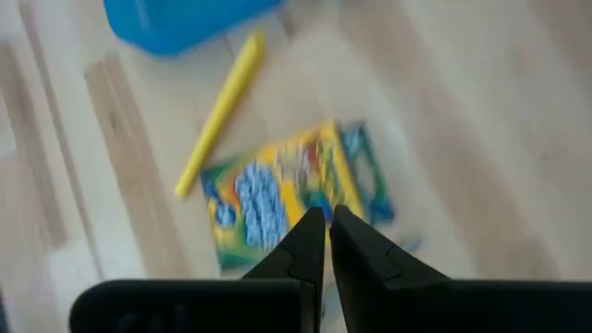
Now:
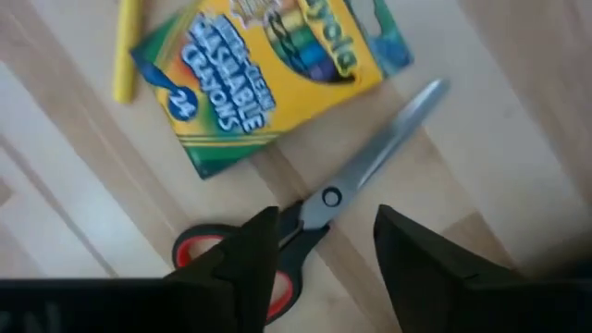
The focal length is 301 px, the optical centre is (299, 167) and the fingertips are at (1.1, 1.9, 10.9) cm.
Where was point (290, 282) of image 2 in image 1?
out of view
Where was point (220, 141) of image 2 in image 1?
[243, 252]
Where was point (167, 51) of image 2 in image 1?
[226, 179]
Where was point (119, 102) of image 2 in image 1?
[176, 197]
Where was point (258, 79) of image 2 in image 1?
[282, 217]
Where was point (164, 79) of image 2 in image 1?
[217, 196]
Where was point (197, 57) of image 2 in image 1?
[244, 191]
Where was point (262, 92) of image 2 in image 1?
[282, 227]
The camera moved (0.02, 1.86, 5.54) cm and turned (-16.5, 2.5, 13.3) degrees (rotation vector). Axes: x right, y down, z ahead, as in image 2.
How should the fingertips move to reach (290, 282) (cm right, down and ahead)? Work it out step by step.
Same point in image 1: out of view, so can't triangulate
Estimated depth ≈ 18.4 cm
Right of the camera = (x − centre x) × depth / focal length = (290 − 299) × 18.4 / 301 = -0.6 cm
Down from the camera = (y − centre y) × depth / focal length = (282 − 167) × 18.4 / 301 = 7.0 cm
Offset = (right, down, depth) − fingertips = (-0.6, 7.0, 18.4) − (1.1, 1.9, 10.9) = (-1.7, 5.1, 7.5) cm
Between the fingers? no
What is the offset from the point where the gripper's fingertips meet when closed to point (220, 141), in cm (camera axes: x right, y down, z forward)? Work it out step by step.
Same point in image 1: (243, 252)
Lens distortion: small
Without the rotation = (243, 252) rotated by (16.5, -2.5, -13.3) degrees = (243, 176)
Shift in y = 176 − 141 = 35 px
Pixels from centre = 176 − 167 = 9 px
Depth = (focal length × move down − pixels from centre × move ahead) / shift = (301 × 1.86 − 9 × 5.54) / 35 = (559.86 − 49.86) / 35 = 510 / 35 = 14.6 cm
Right of the camera = (x − centre x) × depth / focal length = (220 − 299) × 14.6 / 301 = -3.8 cm
Down from the camera = (y − centre y) × depth / focal length = (141 − 167) × 14.6 / 301 = -1.3 cm
Offset = (right, down, depth) − fingertips = (-3.8, -1.3, 14.6) − (1.1, 1.9, 10.9) = (-4.9, -3.2, 3.7) cm
Between the fingers? no
